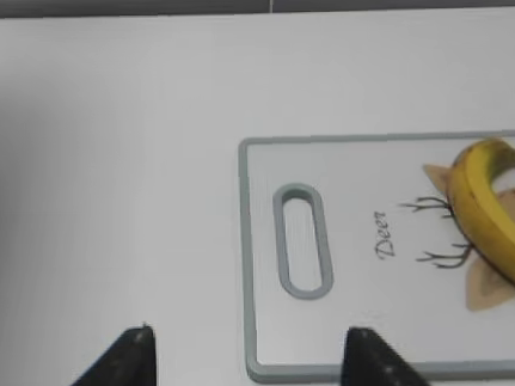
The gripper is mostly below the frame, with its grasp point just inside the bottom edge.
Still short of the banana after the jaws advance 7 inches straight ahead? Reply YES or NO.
YES

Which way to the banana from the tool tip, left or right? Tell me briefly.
The answer is right.

